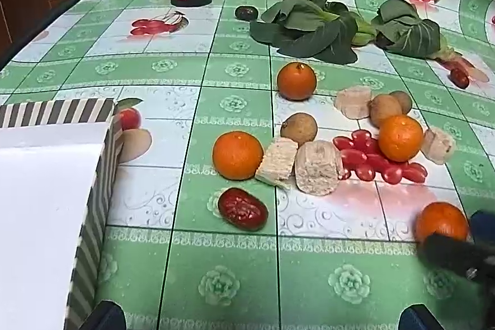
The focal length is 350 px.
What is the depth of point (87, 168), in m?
0.21
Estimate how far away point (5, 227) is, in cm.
17.0
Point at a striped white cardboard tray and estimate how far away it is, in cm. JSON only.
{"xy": [31, 190], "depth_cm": 18.9}
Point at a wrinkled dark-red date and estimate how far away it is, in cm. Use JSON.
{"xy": [239, 207], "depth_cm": 18.2}
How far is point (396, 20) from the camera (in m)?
0.35
